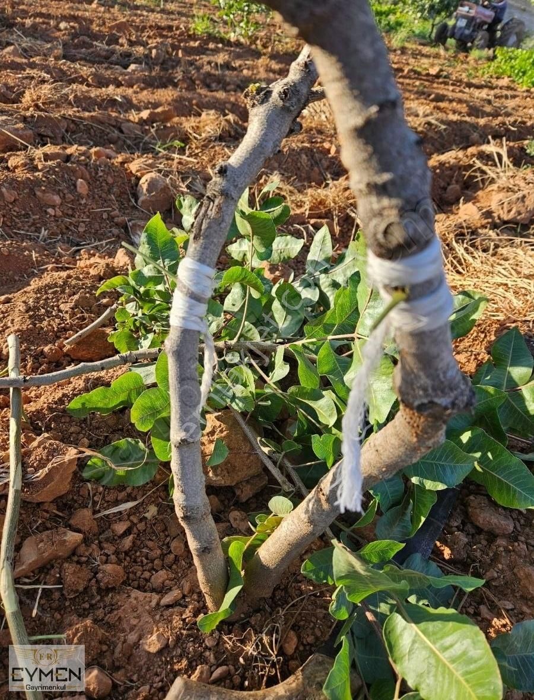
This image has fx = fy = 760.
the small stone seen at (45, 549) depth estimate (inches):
26.4
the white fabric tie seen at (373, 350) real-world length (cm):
16.7
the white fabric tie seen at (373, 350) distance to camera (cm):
45.7
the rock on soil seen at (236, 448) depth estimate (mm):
732
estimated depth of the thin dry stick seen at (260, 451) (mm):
715
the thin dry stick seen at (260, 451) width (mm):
7
